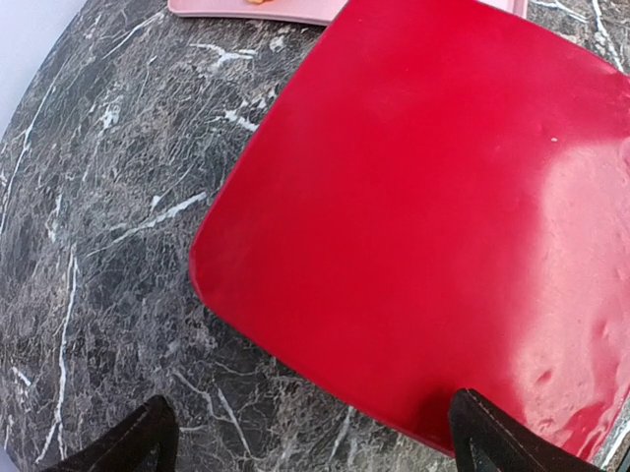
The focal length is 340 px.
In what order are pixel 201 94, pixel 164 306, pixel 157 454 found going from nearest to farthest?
pixel 157 454
pixel 164 306
pixel 201 94

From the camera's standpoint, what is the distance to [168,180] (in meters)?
0.22

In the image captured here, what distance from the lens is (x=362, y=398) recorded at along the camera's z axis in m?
0.10

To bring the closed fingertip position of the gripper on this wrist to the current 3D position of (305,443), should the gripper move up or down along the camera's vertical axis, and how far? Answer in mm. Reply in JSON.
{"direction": "down", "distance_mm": 61}

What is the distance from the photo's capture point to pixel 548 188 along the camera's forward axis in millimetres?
96

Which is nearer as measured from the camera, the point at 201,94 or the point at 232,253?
the point at 232,253

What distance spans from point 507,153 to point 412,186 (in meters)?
0.04

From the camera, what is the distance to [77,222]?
0.776 ft

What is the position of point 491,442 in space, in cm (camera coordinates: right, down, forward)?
(4.6, 5.1, 6.5)

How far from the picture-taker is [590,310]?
3.29 inches

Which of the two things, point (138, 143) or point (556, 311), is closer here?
point (556, 311)

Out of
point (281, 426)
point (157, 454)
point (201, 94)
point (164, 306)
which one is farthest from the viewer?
point (201, 94)

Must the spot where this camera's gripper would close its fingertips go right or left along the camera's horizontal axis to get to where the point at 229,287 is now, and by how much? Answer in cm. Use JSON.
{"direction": "left", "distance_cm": 3.0}

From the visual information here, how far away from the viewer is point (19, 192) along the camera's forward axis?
274 mm

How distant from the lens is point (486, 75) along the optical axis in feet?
0.36

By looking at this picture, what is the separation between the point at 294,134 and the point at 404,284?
6.8cm

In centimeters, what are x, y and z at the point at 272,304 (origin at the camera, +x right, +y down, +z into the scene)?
(-1.2, 2.3, 11.4)

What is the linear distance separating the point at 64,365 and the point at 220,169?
20.8cm

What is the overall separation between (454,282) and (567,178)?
0.192 ft

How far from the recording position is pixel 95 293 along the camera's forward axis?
0.714 feet

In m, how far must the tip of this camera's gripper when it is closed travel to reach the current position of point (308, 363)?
0.02

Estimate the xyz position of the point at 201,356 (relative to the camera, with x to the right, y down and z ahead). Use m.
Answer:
(-0.063, 0.072, 0.188)

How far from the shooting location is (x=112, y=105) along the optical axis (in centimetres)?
25.3

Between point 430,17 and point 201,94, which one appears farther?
point 201,94

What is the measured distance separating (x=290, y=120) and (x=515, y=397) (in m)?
0.13

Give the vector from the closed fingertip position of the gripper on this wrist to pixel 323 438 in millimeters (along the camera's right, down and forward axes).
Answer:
(7, 56, 70)
